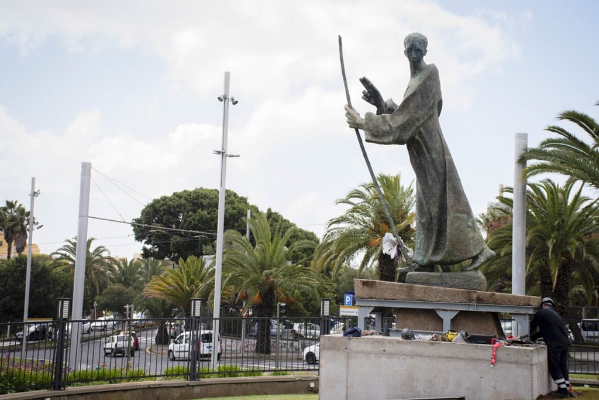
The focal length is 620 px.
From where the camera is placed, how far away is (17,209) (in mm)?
52594

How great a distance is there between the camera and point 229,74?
67.6ft

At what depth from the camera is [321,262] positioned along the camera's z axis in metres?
23.5

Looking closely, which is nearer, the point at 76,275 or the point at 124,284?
the point at 76,275

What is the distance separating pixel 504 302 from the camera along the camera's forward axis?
289 inches

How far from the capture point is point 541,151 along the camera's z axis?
593 inches

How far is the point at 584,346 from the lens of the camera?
17266 mm

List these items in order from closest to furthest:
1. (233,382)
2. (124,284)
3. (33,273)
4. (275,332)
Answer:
(233,382) < (275,332) < (33,273) < (124,284)

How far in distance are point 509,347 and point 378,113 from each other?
3.67 meters

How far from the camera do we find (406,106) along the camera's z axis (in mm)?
7906

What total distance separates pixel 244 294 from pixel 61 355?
16317 millimetres

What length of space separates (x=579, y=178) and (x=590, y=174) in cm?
69

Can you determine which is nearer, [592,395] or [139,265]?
[592,395]

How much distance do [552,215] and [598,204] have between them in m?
1.45

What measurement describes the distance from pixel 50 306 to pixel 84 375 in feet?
101

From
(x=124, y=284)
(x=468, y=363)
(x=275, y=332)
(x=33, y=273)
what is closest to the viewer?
(x=468, y=363)

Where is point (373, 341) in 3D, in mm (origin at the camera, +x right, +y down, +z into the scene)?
(870, 1665, 7312)

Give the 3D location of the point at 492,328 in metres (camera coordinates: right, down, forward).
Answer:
(2.35, 1.57, 7.58)

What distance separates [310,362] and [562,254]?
9545 millimetres

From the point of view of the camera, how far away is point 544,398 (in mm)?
7016

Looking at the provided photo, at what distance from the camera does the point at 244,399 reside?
12.1m

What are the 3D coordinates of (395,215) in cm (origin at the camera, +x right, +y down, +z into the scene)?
(341, 56, 2220)

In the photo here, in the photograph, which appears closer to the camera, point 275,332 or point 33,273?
point 275,332
